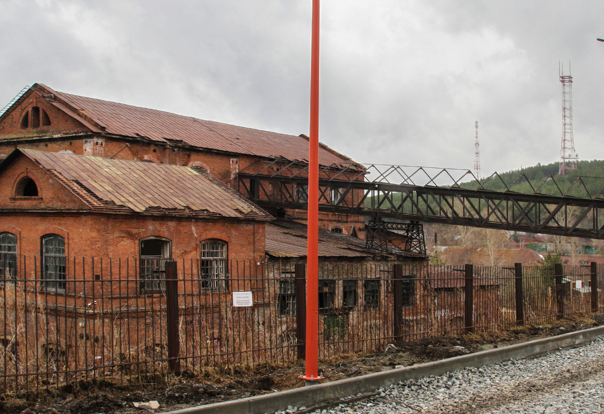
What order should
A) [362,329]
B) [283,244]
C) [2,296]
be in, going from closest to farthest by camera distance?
[362,329] < [2,296] < [283,244]

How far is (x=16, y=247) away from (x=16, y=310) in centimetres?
1430

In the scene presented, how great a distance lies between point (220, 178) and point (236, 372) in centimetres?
2389

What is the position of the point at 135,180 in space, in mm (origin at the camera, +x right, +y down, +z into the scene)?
(-6006, -956, 21350)

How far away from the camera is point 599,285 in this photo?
65.0ft

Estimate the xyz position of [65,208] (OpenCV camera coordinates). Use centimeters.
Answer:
(-747, 6, 1872)

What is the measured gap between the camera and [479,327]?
44.2 feet

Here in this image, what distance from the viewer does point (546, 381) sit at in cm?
965

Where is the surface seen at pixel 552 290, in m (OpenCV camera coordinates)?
(7.03, 2.35, 16.52)

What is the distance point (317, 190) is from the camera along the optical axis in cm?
897

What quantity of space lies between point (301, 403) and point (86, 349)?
9.72 ft

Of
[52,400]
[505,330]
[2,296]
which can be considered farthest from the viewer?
[2,296]

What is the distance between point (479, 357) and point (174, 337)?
565 centimetres

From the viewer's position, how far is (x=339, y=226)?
39.3 meters

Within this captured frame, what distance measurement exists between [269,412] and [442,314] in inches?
255

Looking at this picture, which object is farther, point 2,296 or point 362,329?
point 2,296

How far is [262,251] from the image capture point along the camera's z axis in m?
22.9

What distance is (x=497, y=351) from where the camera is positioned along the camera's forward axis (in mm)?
11261

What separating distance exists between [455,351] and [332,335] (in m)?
2.38

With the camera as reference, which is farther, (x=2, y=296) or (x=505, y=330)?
(x=2, y=296)

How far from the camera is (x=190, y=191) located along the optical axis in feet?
73.2

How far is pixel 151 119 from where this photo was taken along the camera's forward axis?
32866mm
